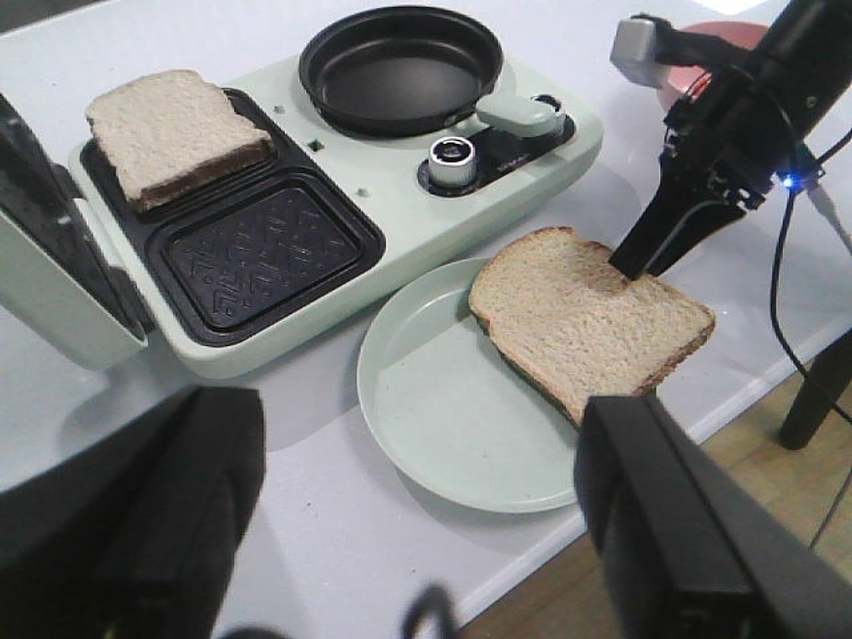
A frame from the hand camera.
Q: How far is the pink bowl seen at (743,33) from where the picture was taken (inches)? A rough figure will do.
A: The camera is 23 in from the pink bowl seen at (743,33).
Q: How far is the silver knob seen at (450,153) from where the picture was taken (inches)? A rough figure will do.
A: The camera is 18 in from the silver knob seen at (450,153).
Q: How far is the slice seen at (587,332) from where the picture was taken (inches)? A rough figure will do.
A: The camera is 16 in from the slice seen at (587,332).
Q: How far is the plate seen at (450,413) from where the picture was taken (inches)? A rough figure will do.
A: The camera is 16 in from the plate seen at (450,413).
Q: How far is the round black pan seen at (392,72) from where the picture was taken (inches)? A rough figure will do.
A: The camera is 22 in from the round black pan seen at (392,72).
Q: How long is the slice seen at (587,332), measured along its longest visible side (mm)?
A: It comes to about 135 mm.
